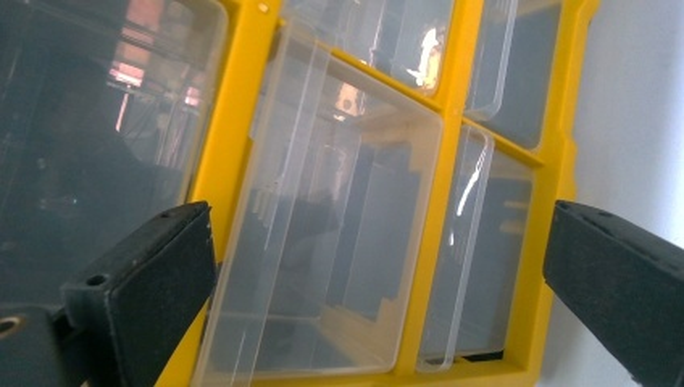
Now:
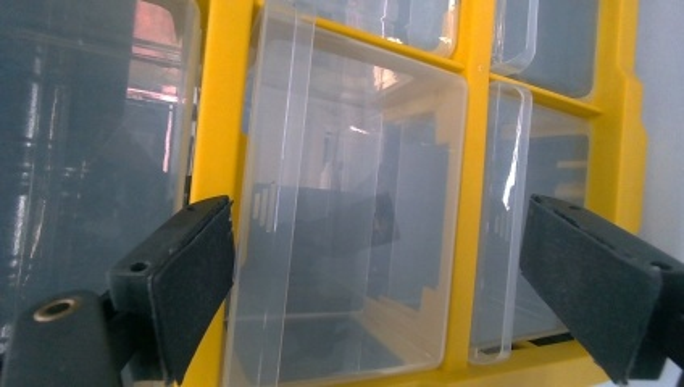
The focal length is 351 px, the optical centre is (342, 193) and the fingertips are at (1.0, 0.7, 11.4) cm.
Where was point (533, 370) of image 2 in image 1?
[466, 380]
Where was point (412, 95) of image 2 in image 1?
[391, 124]
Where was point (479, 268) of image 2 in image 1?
[434, 286]
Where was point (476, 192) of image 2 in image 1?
[440, 218]
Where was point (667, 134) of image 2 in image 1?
[590, 190]
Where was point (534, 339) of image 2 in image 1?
[468, 355]
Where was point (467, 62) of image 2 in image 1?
[445, 104]
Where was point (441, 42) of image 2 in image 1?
[423, 82]
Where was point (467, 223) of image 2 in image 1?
[428, 244]
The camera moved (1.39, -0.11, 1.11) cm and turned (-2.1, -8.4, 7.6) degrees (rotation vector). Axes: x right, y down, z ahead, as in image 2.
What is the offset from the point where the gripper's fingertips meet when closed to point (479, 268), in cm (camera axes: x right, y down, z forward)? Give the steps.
Same point in image 1: (434, 286)
Lens distortion: small
Without the rotation = (434, 286) rotated by (2.1, 8.4, -7.6) degrees = (502, 260)
Shift in x = 502 - 479 = 23 px
Pixels from centre = 502 - 342 = 160 px
Depth = (focal length * move right - pixels from centre * move ahead) / shift = (351 * 1.39 - 160 * 1.11) / 23 = (487.89 - 177.6) / 23 = 310.29 / 23 = 13.5 cm
Right of the camera = (x - centre x) * depth / focal length = (479 - 342) * 13.5 / 351 = 5.3 cm
Down from the camera = (y - centre y) * depth / focal length = (268 - 193) * 13.5 / 351 = 2.9 cm
Offset = (right, down, depth) - fingertips = (5.3, 2.9, 13.5) - (1.0, 0.7, 11.4) = (4.3, 2.2, 2.1) cm
Would the fingertips close on that exact spot? no
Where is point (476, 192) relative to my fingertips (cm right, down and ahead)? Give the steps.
Same point in image 1: (440, 218)
Lens distortion: small
Without the rotation = (440, 218) rotated by (2.1, 8.4, -7.6) degrees = (500, 189)
Shift in x = 500 - 476 = 24 px
Pixels from centre = 500 - 342 = 158 px
Depth = (focal length * move right - pixels from centre * move ahead) / shift = (351 * 1.39 - 158 * 1.11) / 24 = (487.89 - 175.38) / 24 = 312.51 / 24 = 13.0 cm
Right of the camera = (x - centre x) * depth / focal length = (476 - 342) * 13.0 / 351 = 5.0 cm
Down from the camera = (y - centre y) * depth / focal length = (192 - 193) * 13.0 / 351 = 0.0 cm
Offset = (right, down, depth) - fingertips = (5.0, 0.0, 13.0) - (1.0, 0.7, 11.4) = (4.0, -0.7, 1.6) cm
Would the fingertips close on that exact spot? no
